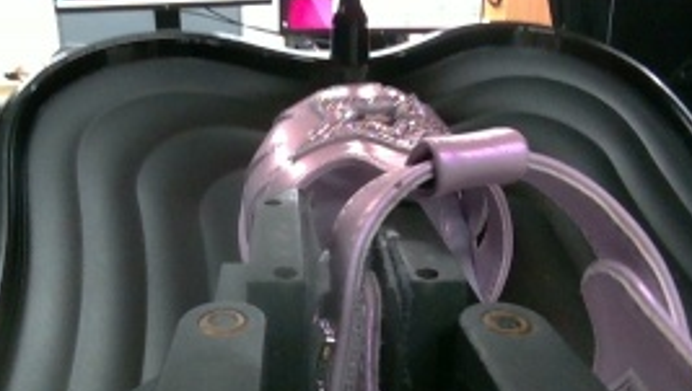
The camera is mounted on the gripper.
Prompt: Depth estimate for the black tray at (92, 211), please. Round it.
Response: 18 cm

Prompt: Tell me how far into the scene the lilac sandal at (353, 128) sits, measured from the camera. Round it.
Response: 17 cm

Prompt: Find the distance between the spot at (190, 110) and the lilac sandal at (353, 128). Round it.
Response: 9 cm

